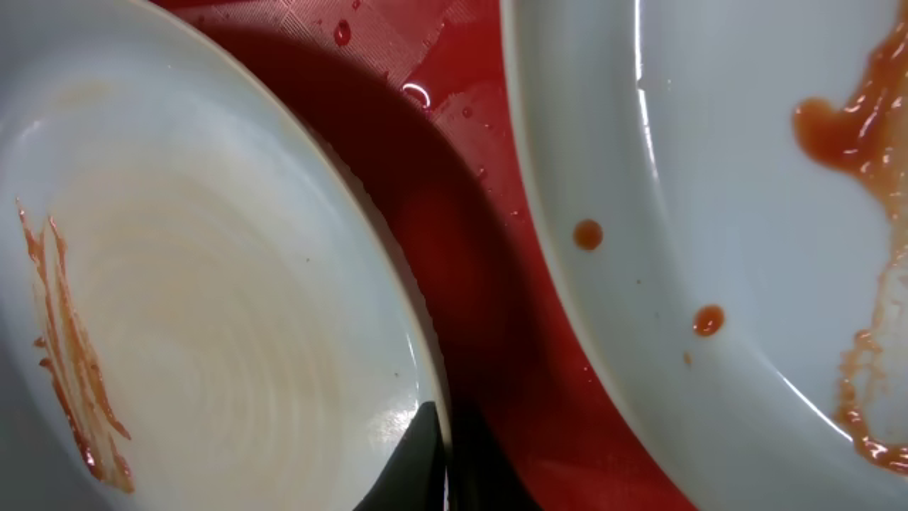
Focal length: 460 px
Is the plate seen at [660, 84] to the gripper's left or to its right? Answer: right
In the wrist cam view, is the plate seen at [660, 84] up or down from where the gripper points, and by how much, in m? Number only. Use signs: + is down. Answer: -0.066
